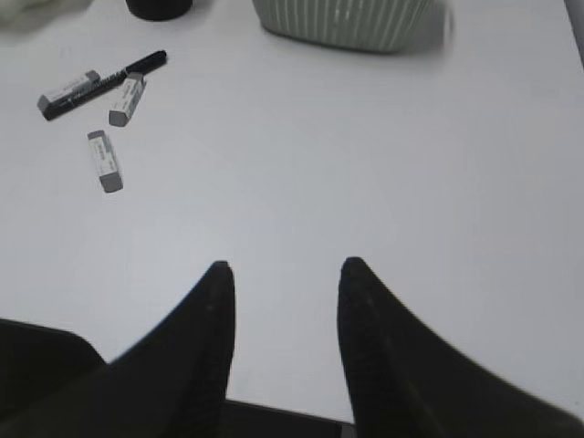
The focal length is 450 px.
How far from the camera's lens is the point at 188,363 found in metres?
0.074

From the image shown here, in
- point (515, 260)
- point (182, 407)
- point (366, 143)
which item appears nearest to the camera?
point (182, 407)

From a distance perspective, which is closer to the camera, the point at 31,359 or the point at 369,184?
the point at 31,359

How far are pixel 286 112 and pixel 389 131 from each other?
0.324ft

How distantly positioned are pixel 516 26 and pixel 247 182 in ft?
1.207

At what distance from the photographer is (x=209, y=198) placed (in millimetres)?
377

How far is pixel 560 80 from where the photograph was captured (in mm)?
468

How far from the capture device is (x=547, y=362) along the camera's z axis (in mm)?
318

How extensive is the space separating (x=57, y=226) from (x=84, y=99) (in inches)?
5.30

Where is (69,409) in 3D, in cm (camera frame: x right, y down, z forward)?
(-3.0, 2.8, 6.0)

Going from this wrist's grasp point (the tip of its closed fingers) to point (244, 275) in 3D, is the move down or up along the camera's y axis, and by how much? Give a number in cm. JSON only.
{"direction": "down", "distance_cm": 3.0}

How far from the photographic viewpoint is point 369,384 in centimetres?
8.9

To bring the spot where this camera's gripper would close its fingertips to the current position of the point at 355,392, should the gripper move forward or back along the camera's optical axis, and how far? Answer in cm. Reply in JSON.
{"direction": "back", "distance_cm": 1.8}

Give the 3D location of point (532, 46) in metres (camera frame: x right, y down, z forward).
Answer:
(0.262, -0.171, 0.495)

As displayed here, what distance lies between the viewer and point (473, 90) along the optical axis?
45.5 centimetres

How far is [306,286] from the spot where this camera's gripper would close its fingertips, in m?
0.222

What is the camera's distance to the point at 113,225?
1.181ft

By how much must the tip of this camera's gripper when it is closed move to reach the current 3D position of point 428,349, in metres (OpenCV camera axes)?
(0.024, 0.000, -0.043)

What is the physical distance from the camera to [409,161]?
40.5 centimetres

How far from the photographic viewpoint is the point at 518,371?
0.315 meters

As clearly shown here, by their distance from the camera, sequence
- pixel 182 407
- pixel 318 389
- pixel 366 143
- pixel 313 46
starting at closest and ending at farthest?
pixel 182 407 < pixel 318 389 < pixel 366 143 < pixel 313 46

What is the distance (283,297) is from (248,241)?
54 millimetres

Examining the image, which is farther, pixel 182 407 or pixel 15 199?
pixel 15 199

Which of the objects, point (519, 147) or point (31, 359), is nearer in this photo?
point (31, 359)

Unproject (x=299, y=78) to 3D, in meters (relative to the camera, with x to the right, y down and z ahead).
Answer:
(0.006, -0.126, 0.456)

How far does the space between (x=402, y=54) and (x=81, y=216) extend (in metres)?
0.354
